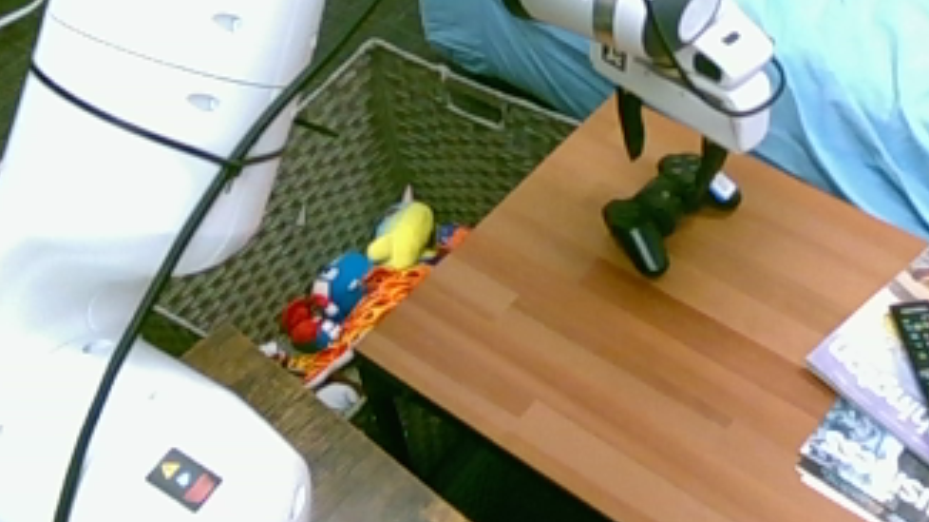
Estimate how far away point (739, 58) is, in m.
0.98
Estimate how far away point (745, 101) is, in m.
0.99
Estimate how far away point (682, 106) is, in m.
1.06
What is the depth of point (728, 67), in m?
0.97
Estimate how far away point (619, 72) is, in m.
1.10
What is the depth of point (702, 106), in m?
1.04
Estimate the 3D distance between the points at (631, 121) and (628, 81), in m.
0.06
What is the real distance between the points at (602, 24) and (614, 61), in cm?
20.7
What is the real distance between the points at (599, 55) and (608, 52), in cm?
1.5
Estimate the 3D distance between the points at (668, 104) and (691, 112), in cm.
2.9
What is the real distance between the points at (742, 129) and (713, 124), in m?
0.04
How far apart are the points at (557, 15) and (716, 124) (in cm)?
20.5
